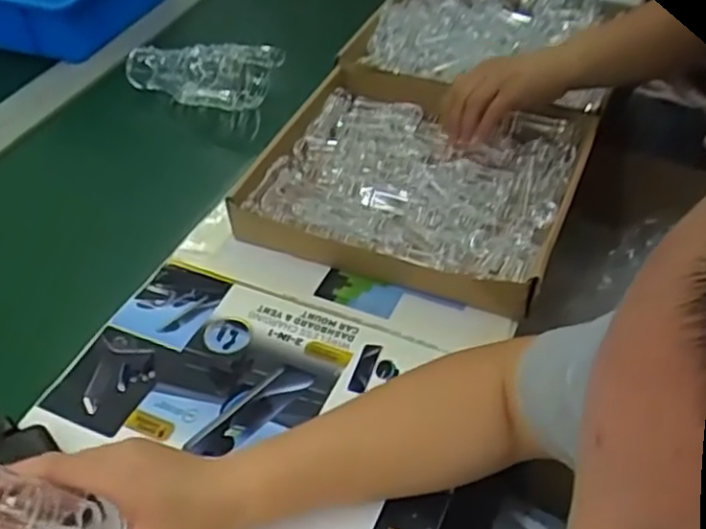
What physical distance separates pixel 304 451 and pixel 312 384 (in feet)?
0.367

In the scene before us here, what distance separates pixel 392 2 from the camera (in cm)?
87.6

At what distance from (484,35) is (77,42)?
0.629 meters

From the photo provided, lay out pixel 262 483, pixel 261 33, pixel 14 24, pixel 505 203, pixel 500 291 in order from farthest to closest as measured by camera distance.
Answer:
pixel 261 33 → pixel 14 24 → pixel 505 203 → pixel 500 291 → pixel 262 483

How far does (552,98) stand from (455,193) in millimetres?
139

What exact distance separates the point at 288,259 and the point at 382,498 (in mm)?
272

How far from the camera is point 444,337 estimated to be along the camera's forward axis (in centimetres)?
62.4

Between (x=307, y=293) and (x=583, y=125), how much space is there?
1.083ft

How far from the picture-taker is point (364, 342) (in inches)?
24.09

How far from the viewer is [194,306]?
0.652 metres

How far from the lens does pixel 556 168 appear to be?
2.282 ft

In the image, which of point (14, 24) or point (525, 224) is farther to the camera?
point (14, 24)

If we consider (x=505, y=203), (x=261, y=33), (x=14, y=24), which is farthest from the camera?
(x=261, y=33)

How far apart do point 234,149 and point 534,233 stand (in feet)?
1.420

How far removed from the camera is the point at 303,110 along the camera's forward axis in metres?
0.735

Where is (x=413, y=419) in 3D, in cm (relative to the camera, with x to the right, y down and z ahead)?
(4.2, 10.6, 48.6)

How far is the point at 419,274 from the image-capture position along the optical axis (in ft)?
2.052

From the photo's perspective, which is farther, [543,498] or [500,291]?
[543,498]

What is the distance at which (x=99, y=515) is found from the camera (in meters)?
0.440

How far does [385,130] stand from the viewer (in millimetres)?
736

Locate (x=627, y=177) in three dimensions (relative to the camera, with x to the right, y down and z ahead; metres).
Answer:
(0.356, -0.113, 0.923)

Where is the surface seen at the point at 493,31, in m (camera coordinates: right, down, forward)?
(0.166, -0.276, 0.841)

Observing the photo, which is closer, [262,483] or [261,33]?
[262,483]
